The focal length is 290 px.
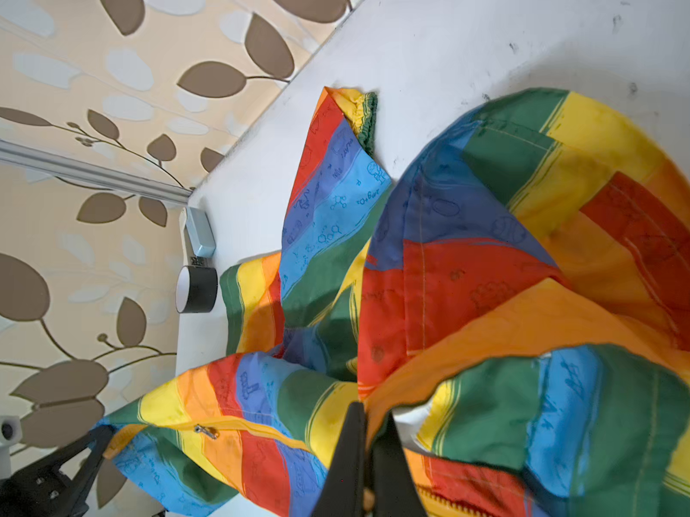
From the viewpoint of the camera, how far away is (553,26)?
0.20 metres

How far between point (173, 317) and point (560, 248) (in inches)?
34.46

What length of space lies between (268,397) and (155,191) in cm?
77.7

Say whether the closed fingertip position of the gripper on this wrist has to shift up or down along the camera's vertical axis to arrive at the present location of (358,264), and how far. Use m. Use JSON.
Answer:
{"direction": "up", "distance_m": 0.043}

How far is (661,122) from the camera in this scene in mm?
148

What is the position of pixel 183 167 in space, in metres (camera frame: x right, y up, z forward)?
(-0.397, 0.213, 0.751)

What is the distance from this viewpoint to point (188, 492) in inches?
14.60

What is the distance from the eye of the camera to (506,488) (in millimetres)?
155

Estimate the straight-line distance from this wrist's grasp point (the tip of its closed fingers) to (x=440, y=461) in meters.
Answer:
0.12

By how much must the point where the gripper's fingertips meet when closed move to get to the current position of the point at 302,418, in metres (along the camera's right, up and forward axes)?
(-0.035, -0.056, 0.111)

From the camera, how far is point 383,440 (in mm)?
74

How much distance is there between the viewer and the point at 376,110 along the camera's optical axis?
32.1 cm

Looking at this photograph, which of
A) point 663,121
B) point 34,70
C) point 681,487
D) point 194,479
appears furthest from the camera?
point 34,70

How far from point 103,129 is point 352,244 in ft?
2.05

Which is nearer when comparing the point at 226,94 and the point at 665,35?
the point at 665,35

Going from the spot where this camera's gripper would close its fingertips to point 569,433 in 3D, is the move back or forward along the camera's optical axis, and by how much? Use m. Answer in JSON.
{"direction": "forward", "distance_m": 0.038}

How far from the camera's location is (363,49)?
0.35 meters

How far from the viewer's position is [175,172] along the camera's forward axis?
0.77 m

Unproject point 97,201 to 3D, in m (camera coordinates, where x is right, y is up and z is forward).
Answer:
(-0.596, 0.131, 0.750)

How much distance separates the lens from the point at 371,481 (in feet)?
0.23

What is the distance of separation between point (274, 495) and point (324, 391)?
0.535 feet

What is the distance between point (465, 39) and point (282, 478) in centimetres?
42.1

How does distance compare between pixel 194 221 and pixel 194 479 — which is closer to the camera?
pixel 194 479

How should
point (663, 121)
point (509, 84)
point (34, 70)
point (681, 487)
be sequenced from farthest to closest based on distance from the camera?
1. point (34, 70)
2. point (509, 84)
3. point (663, 121)
4. point (681, 487)

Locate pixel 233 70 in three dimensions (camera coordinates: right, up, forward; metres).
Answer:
(-0.184, 0.293, 0.491)

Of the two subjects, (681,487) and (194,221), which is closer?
(681,487)

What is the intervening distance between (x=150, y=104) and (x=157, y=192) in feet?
1.04
